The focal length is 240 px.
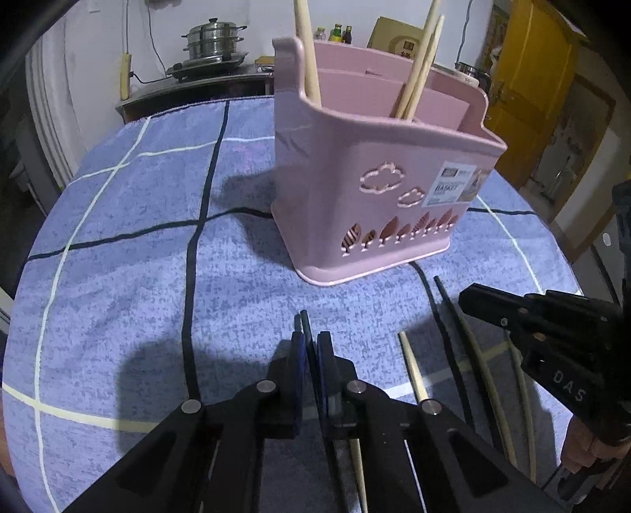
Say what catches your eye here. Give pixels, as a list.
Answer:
- yellow door (529,91)
- steel steamer pot (215,40)

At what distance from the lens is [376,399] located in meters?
0.071

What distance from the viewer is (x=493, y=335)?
0.148 meters

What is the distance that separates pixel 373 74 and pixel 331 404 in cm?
20.0

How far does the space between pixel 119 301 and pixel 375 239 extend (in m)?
0.181

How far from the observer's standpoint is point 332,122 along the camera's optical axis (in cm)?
7.6

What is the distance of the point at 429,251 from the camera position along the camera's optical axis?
0.184m

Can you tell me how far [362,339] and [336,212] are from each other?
7.6 cm

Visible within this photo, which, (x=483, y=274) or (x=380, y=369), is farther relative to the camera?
(x=483, y=274)

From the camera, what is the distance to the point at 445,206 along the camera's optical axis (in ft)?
0.476

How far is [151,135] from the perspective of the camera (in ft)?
0.897

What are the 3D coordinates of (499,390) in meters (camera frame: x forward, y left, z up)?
(0.124, -0.137, -0.084)

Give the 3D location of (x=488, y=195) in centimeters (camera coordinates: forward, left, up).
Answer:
(27.0, -25.4, 11.8)

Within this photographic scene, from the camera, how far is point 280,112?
4.55 inches

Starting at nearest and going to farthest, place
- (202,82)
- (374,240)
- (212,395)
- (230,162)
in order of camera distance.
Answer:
(212,395), (374,240), (230,162), (202,82)

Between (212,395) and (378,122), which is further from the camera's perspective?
(212,395)

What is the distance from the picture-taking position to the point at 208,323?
0.133 m

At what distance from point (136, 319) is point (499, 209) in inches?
16.17
